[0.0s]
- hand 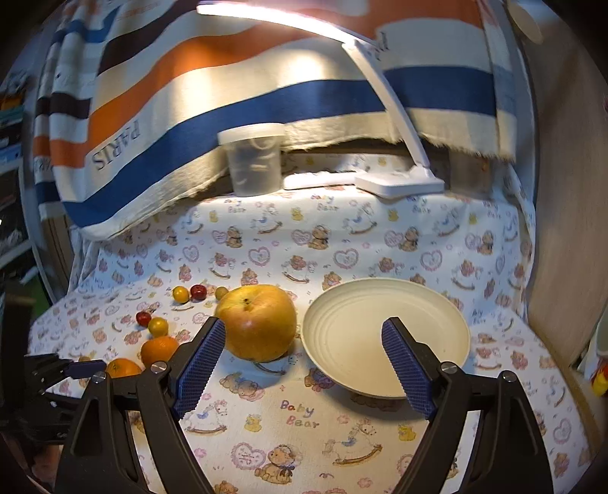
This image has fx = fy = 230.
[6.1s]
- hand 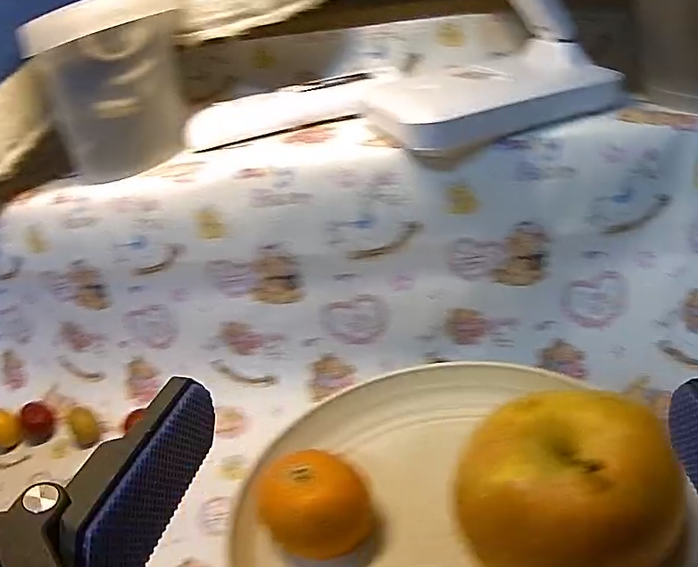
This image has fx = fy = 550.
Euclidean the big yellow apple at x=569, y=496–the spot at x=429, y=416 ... 0.140 m.
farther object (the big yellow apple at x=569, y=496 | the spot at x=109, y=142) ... The spot at x=109, y=142.
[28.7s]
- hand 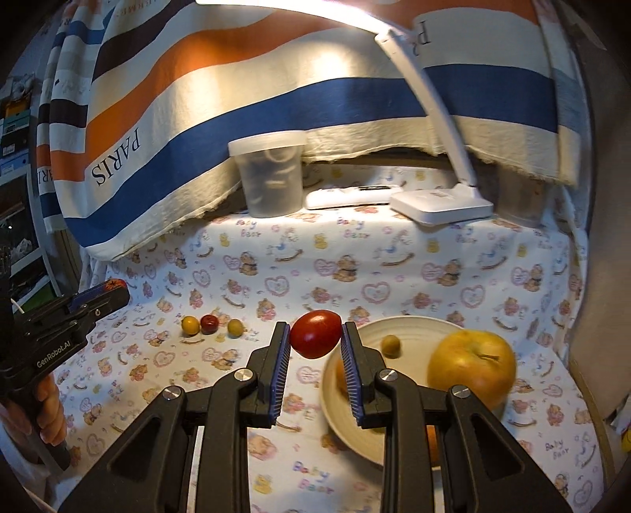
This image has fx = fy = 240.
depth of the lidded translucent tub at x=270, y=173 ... 0.277 m.
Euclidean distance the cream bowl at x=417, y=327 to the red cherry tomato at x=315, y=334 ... 0.214 m.
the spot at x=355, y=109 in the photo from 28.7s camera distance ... 0.259 m.
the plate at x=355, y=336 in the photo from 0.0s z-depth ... 0.256 m.
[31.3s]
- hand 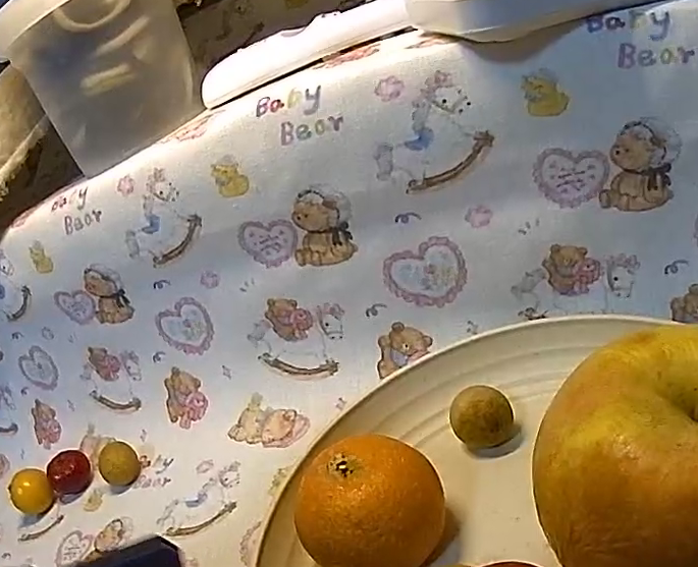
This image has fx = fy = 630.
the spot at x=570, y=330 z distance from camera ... 0.239 m.
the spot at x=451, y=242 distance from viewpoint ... 0.258 m.
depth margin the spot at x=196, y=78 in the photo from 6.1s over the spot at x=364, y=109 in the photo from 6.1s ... 0.087 m.
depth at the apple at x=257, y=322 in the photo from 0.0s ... 0.198 m.
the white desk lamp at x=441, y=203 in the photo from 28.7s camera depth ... 0.241 m.
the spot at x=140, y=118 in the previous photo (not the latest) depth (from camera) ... 0.233 m.
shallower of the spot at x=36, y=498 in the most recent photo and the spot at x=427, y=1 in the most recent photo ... The spot at x=427, y=1 in the most recent photo.
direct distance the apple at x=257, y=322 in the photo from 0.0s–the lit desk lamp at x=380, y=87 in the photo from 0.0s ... 0.320 m.
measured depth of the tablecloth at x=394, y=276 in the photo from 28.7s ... 0.282 m.
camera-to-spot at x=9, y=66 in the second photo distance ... 0.280 m.
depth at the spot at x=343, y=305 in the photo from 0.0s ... 0.307 m.
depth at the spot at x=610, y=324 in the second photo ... 0.275 m.
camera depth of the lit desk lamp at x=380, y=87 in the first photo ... 0.240 m.
